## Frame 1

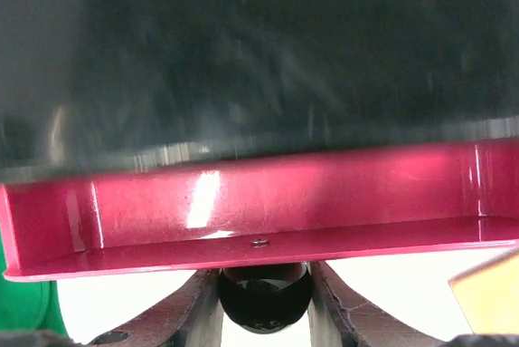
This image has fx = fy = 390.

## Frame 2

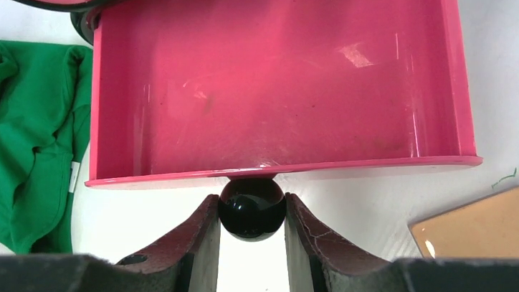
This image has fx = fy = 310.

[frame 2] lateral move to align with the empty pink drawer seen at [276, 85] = 1.2 centimeters to the right
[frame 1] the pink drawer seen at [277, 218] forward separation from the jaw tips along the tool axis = 1.0 centimeters
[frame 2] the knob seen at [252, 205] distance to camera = 13.0 centimeters
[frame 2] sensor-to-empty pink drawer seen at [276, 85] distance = 16.4 centimeters
